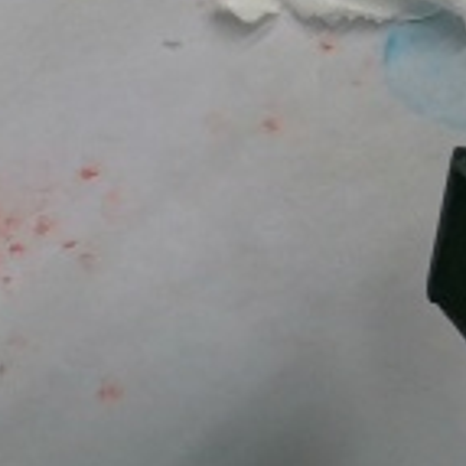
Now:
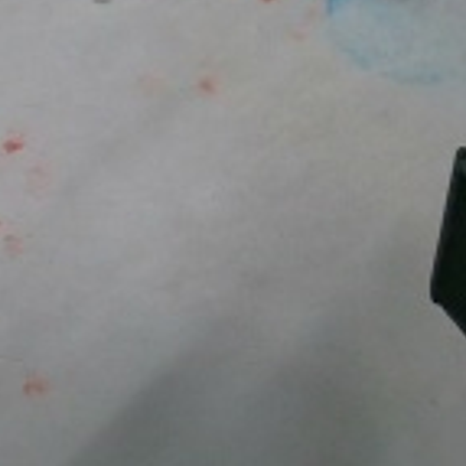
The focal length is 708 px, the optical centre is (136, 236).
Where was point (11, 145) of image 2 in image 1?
[87, 172]
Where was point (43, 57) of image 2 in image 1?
[117, 94]
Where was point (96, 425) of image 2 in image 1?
[166, 428]
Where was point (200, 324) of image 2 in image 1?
[265, 340]
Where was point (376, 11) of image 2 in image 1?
[430, 62]
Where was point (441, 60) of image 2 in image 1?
out of view
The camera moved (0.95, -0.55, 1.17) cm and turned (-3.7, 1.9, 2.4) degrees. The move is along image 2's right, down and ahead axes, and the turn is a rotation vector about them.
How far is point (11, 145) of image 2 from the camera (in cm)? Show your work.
Match in image 1: (87, 172)
Lens distortion: small
Corrected for the turn = (87, 172) rotated by (3.7, -1.9, -2.4) degrees = (59, 128)
Parallax in x = 59 − 11 = 48 px
Pixels from centre = 59 − 136 = -77 px
Depth = (focal length × move right − pixels from centre × move ahead) ÷ parallax = (708 × 0.95 − (-77) × 1.17) ÷ 48 = (672.6 − (-90.09)) ÷ 48 = 762.69 ÷ 48 = 15.9 cm
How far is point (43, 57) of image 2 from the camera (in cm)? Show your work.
Match in image 1: (117, 94)
Lens distortion: small
Corrected for the turn = (117, 94) rotated by (3.7, -1.9, -2.4) degrees = (86, 47)
Parallax in x = 86 − 43 = 43 px
Pixels from centre = 86 − 136 = -50 px
Depth = (focal length × move right − pixels from centre × move ahead) ÷ parallax = (708 × 0.95 − (-50) × 1.17) ÷ 43 = (672.6 − (-58.5)) ÷ 43 = 731.1 ÷ 43 = 17.0 cm
